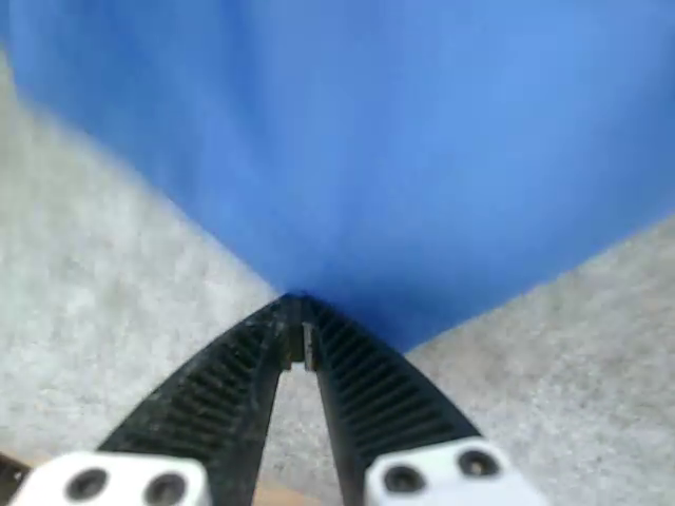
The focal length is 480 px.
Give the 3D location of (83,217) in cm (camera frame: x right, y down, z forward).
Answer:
(-5.9, -0.7, 11.5)

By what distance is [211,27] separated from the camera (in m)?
0.093

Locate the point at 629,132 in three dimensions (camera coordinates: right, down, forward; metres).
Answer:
(0.060, -0.024, 0.097)

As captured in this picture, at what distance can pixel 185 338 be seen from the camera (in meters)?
0.132

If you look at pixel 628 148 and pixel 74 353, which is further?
pixel 74 353

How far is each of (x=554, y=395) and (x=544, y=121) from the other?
0.079m

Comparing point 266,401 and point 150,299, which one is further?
point 150,299

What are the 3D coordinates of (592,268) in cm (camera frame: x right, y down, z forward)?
(6.1, 0.5, 11.3)

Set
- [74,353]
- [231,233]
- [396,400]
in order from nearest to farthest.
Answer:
[396,400] → [231,233] → [74,353]

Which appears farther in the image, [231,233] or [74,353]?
[74,353]

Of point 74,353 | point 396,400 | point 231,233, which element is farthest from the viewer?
point 74,353

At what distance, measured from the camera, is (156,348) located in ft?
0.440

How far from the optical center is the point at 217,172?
10.7cm

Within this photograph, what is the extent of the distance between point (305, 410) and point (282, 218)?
0.213 feet

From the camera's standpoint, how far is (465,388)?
0.136 metres

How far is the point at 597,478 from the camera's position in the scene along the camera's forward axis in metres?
0.152

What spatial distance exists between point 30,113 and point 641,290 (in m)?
0.145

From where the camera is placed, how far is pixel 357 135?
10.1cm

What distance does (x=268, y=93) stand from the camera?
0.098 metres

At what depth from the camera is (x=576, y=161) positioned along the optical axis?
0.101 m

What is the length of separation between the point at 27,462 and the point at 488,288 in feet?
0.535

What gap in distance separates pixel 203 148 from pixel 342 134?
0.100 feet

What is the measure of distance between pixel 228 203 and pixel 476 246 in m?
0.059
